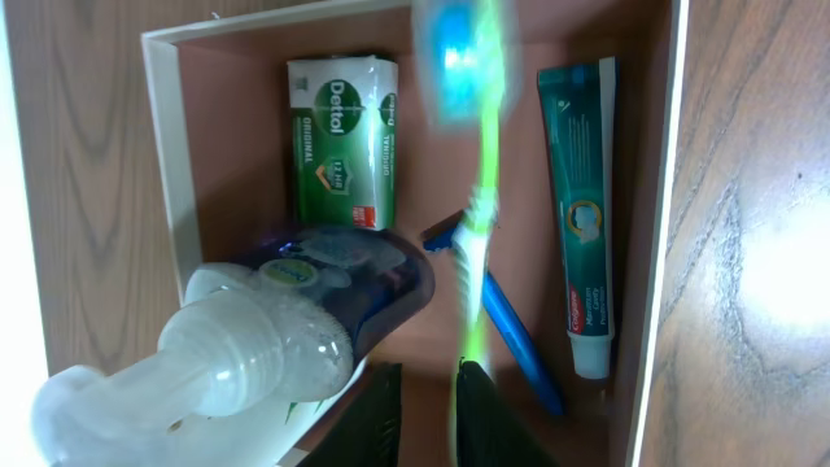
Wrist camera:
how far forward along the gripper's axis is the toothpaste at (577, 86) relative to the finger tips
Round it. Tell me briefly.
Around 5 in to go.

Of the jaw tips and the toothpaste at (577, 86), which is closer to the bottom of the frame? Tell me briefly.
The jaw tips are nearer the bottom of the frame than the toothpaste at (577, 86).

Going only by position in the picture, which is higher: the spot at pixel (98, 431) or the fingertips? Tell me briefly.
The fingertips are higher in the picture.

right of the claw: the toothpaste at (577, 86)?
yes

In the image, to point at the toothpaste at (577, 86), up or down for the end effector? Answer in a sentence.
It's up.

